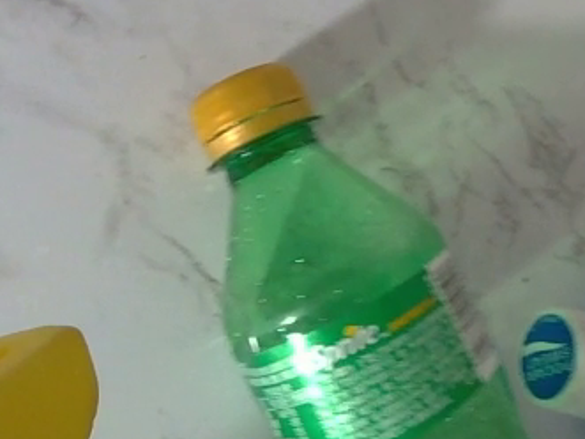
**If a sideways scanning beam hits the green bottle at (363, 349) after the yellow cap at (260, 100), is it travelling toward the left or right?**
right

**Is it untrue that the green bottle at (363, 349) is not right of the yellow cap at (260, 100)?**
yes

**Scanning this photo from bottom to top, which do you reach first, the green bottle at (363, 349) or the yellow cap at (260, 100)?**
the green bottle

